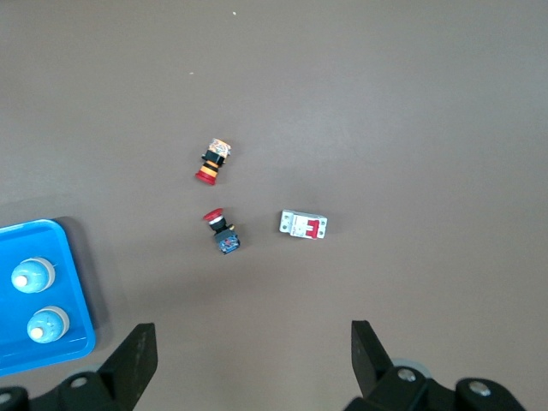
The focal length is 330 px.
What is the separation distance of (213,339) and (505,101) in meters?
0.70

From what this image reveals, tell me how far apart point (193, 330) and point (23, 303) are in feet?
1.06

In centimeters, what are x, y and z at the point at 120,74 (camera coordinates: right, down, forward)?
(-27.4, -23.4, 58.0)

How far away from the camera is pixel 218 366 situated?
0.64 m

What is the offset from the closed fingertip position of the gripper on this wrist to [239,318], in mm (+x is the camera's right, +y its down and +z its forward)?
(-59, 154, 467)

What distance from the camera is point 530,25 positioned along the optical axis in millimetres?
582

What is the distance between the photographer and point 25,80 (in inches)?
22.76

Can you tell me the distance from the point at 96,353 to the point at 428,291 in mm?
651

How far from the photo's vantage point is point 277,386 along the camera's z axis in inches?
25.47

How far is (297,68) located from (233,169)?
0.21 meters

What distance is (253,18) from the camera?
57.4 cm

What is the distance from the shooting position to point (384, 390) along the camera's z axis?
0.320 ft

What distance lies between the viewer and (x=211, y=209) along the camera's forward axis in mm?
609

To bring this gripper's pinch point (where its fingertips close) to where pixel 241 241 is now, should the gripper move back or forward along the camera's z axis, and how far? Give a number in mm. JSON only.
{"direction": "forward", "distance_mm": 452}

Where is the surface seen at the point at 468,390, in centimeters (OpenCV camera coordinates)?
(5.6, 5.3, 9.5)

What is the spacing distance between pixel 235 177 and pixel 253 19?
0.28m

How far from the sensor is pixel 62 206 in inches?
23.71

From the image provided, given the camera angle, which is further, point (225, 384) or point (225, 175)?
point (225, 384)

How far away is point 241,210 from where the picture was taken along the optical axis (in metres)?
0.61

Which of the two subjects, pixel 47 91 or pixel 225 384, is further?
pixel 225 384

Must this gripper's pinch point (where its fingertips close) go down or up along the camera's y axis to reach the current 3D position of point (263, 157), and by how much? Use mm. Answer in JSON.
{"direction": "up", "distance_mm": 148}

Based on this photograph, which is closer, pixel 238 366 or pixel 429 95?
pixel 429 95

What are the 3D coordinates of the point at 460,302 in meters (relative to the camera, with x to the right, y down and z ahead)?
(0.356, 0.185, 0.636)

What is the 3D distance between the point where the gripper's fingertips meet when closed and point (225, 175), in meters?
0.46

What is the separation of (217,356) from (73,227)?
36.4cm
